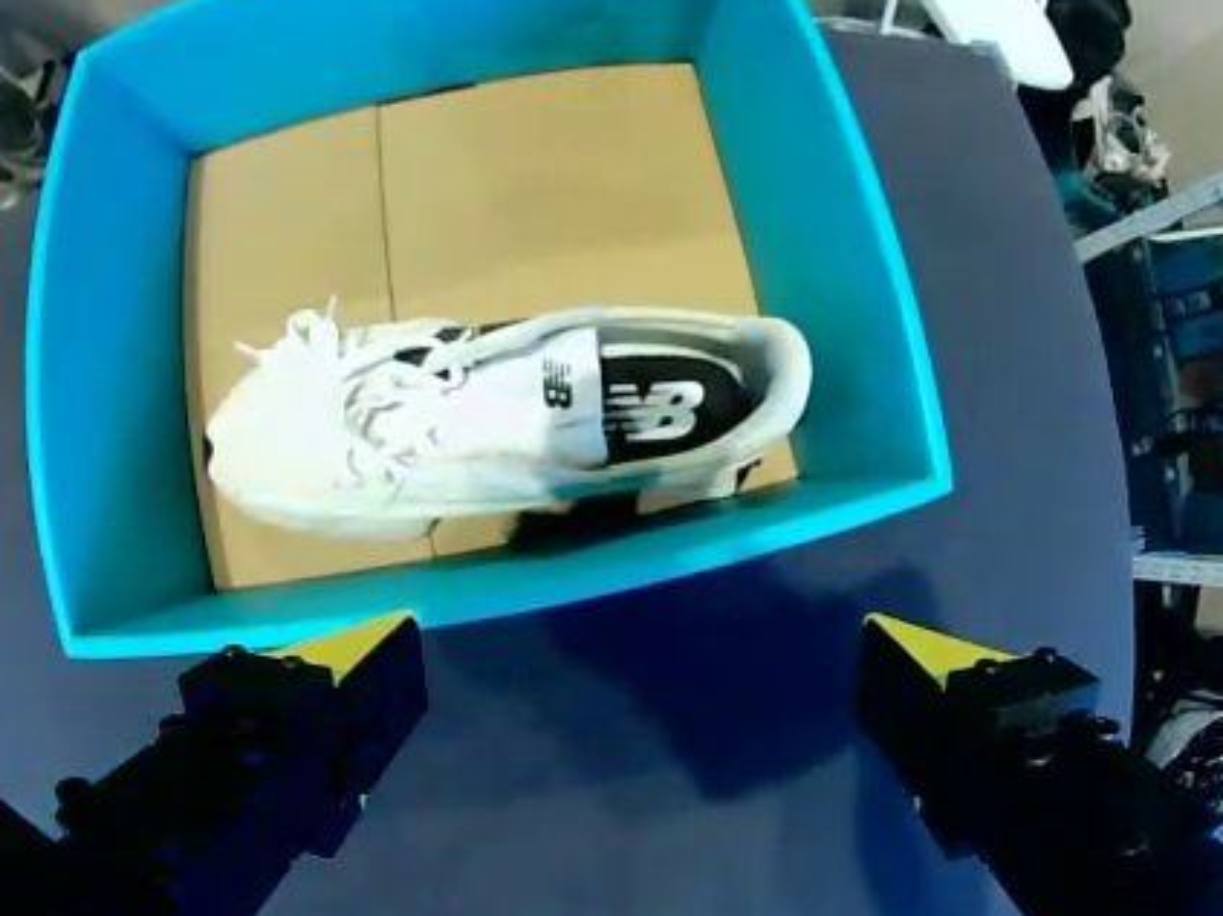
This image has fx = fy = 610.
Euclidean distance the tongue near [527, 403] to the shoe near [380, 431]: 65 millimeters
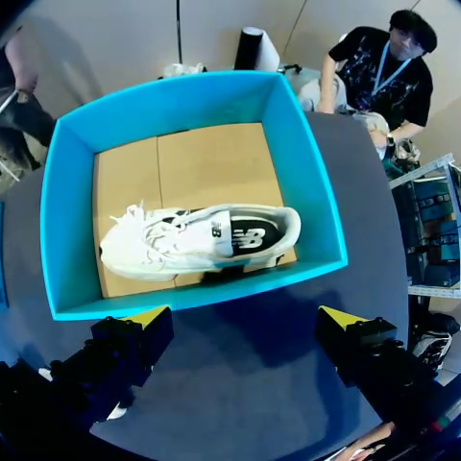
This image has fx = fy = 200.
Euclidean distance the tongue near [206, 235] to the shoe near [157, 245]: 66 millimeters
